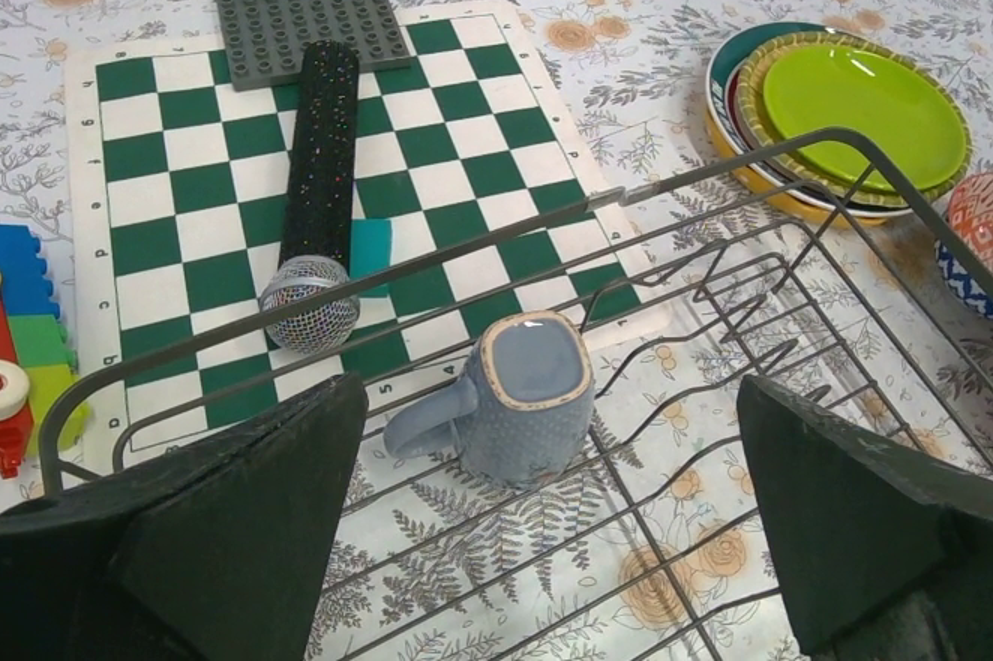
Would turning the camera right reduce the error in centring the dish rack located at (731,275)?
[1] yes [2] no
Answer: 1
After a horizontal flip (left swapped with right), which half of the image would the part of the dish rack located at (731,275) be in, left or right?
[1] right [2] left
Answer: 2
